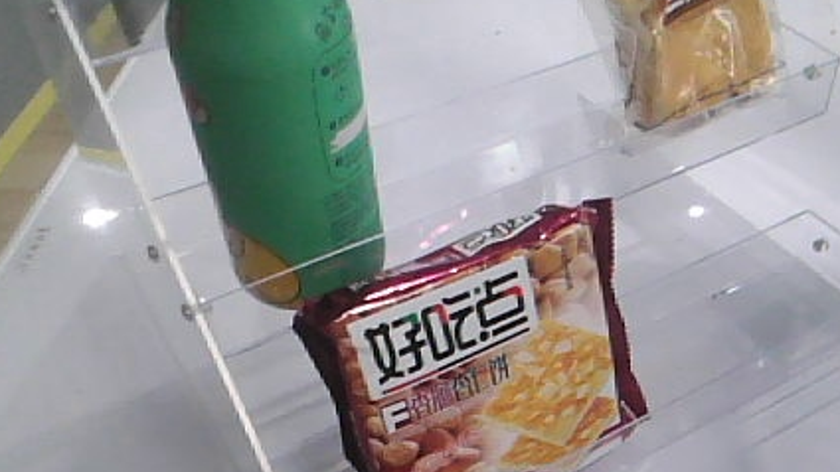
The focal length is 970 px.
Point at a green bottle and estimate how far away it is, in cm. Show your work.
Position in the image: (261, 48)
Edges: (193, 130), (361, 103)
Apparent size = sqrt((361 - 193)^2 + (130 - 103)^2) = 170 px
Real size: about 6.2 cm
Distance = focal length * real size / apparent size = 970 * 6.2 / 170 = 35.4 cm
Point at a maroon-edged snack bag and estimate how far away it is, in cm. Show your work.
Position in the image: (477, 374)
Edges: (341, 427), (618, 312)
Apparent size = sqrt((618 - 341)^2 + (427 - 312)^2) = 300 px
Real size: about 13.5 cm
Distance = focal length * real size / apparent size = 970 * 13.5 / 300 = 43.6 cm
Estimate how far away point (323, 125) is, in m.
0.358
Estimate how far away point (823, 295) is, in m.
0.568
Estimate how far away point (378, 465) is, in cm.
40.1
